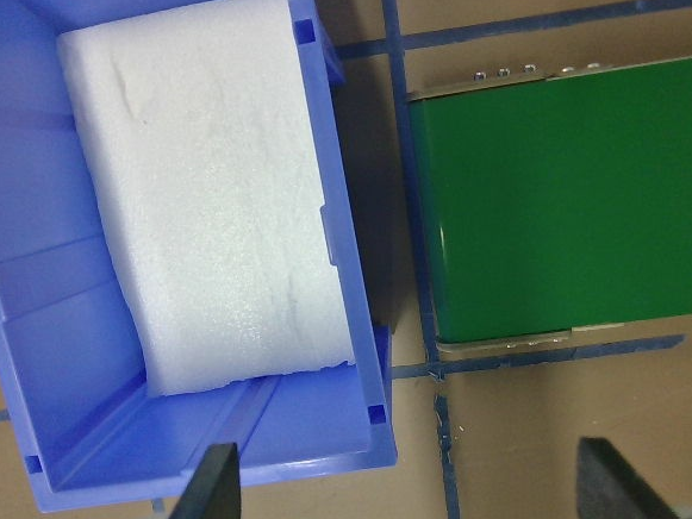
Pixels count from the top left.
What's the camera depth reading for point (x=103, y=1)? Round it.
35 centimeters or so.
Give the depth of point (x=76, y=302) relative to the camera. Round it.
Looks like 35 centimeters.
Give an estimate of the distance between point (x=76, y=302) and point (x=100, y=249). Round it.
I'd say 5 centimeters.
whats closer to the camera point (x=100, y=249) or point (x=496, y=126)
It's point (x=496, y=126).
